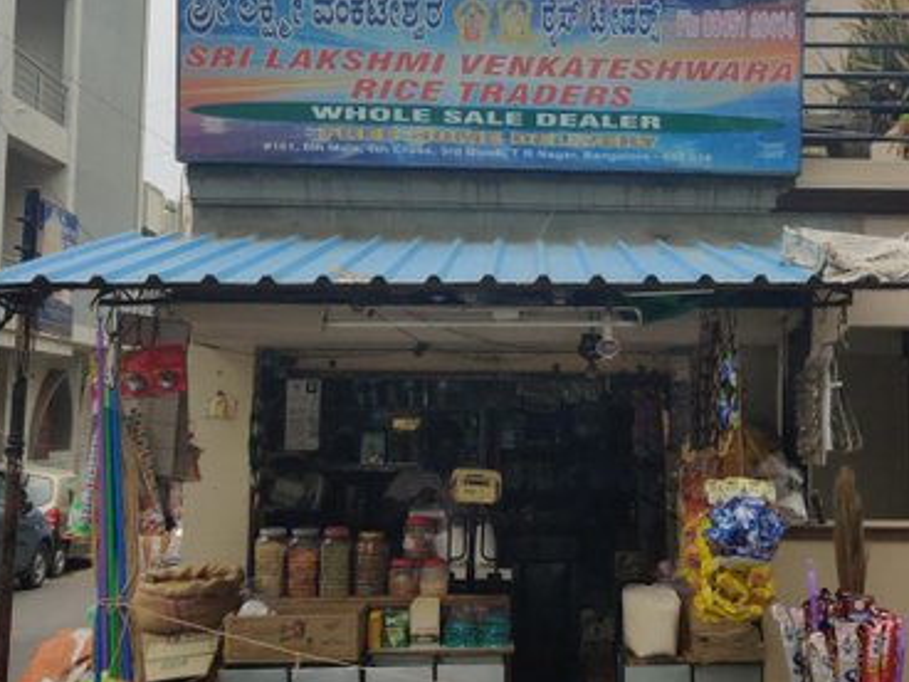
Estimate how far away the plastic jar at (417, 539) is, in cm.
759.4
